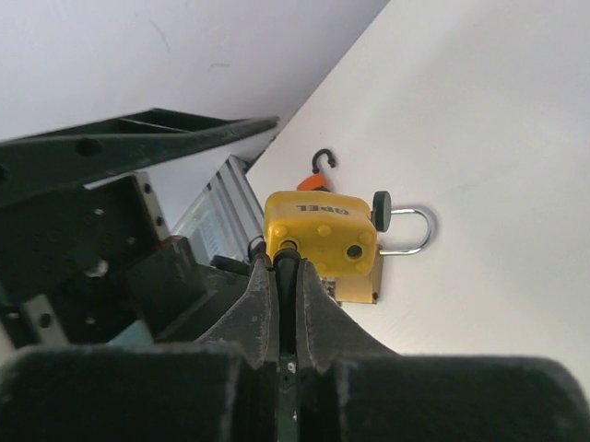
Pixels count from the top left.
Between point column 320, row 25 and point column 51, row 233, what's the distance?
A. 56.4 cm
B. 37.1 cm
A.
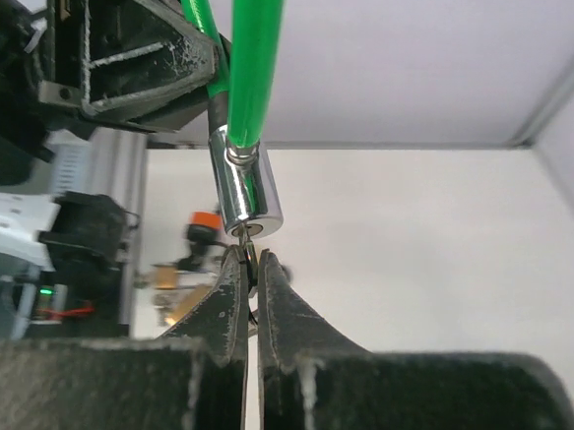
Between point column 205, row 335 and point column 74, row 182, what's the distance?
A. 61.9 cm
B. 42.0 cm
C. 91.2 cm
A.
